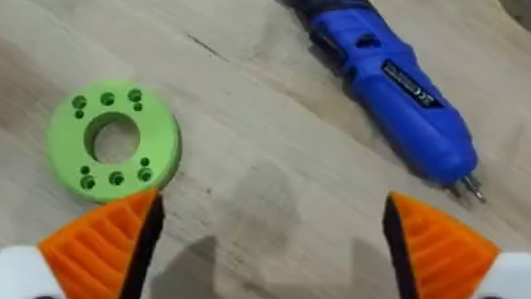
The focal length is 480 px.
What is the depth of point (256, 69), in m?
0.373
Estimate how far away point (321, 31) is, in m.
0.355
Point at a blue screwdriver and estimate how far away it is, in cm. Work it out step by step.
Pixel: (378, 65)
Endpoints: (356, 100), (414, 57)
Span in pixels = sqrt((414 - 356)^2 + (100 - 57)^2) = 72 px
True span: about 5.0 cm
Distance from the camera = focal length * true span / span in pixels = 480 * 5.0 / 72 = 33.3 cm
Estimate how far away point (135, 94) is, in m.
0.347
